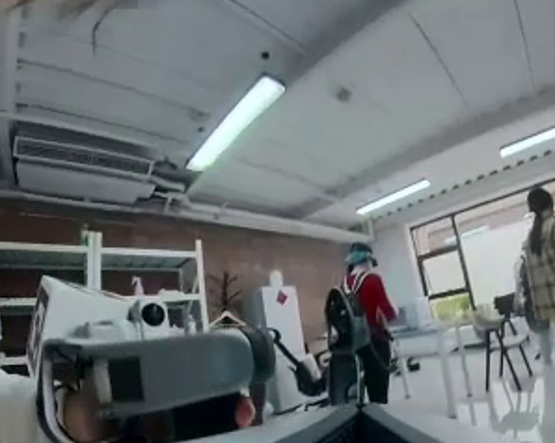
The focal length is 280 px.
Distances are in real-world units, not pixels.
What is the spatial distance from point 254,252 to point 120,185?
2067 mm

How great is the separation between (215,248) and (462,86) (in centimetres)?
348.1

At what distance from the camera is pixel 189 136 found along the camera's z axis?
2.872 meters

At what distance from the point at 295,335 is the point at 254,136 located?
2.366 metres

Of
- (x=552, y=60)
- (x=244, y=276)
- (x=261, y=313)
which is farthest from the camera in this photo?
(x=244, y=276)

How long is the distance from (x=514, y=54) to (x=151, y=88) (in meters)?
3.015

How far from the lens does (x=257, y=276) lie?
4.208 m

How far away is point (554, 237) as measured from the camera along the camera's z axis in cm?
118.7

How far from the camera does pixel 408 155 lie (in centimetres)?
327.1

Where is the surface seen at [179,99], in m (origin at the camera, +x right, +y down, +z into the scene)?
(-0.837, -1.008, 2.396)

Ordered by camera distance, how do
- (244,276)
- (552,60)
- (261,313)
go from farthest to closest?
1. (244,276)
2. (261,313)
3. (552,60)

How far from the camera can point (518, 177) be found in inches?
139.10

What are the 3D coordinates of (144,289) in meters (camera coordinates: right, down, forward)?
(-1.525, 0.712, 3.181)

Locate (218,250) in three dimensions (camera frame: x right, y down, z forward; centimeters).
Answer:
(-80.2, 37.9, 396.6)

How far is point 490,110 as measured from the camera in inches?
97.92

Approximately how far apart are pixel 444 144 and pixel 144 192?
334.5 centimetres

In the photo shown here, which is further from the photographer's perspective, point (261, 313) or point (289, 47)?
point (261, 313)

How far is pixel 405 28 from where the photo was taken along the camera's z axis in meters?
1.770

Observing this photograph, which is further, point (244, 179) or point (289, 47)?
point (244, 179)

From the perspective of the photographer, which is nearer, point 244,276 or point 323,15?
point 323,15

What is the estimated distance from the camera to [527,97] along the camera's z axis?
219.6 cm

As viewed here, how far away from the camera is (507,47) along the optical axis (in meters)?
1.725

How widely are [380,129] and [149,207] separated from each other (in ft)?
8.984
